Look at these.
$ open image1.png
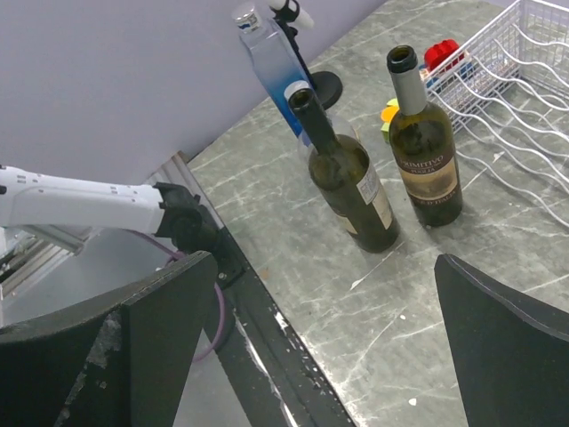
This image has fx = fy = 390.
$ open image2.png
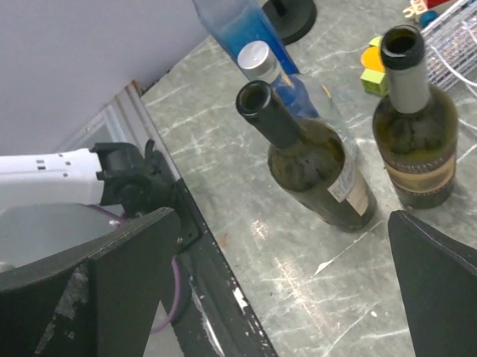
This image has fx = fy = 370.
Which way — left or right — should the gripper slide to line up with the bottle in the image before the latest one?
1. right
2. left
1
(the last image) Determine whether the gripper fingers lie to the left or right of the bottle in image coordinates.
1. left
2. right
1
